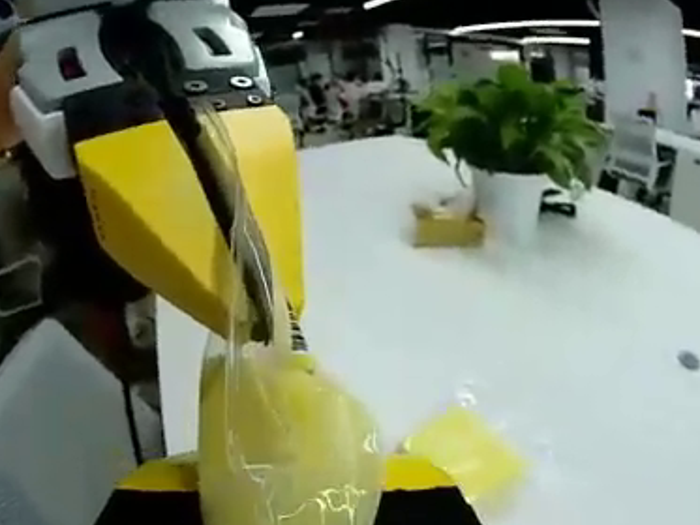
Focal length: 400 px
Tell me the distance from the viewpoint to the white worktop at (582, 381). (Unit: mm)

Roughly 374 mm.

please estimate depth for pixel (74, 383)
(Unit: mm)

Roughly 275 mm.

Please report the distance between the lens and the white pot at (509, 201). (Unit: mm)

Roughly 670 mm.

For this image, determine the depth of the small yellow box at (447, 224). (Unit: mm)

Roughly 679 mm.

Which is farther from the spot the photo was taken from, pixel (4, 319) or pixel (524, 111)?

Pixel (4, 319).

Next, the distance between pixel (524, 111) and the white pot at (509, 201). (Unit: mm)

Roughly 163 mm.

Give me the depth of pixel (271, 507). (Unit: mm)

Roughly 59 mm.

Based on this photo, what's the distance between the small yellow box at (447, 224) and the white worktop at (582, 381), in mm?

Roughly 373 mm.

